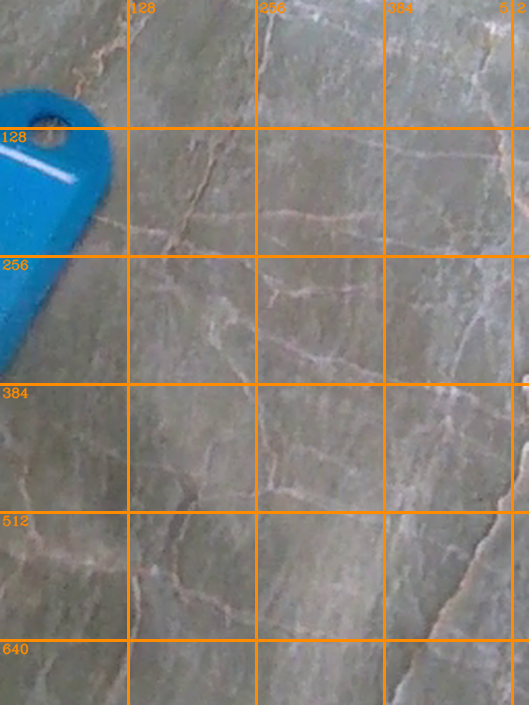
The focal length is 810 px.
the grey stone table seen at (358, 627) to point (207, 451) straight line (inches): 1.1
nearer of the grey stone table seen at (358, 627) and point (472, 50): grey stone table seen at (358, 627)
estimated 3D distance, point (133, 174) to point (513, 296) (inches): 2.2
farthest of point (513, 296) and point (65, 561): point (513, 296)
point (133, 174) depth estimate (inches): 4.5
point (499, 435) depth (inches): 4.4
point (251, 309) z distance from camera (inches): 4.3
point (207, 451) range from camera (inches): 4.0
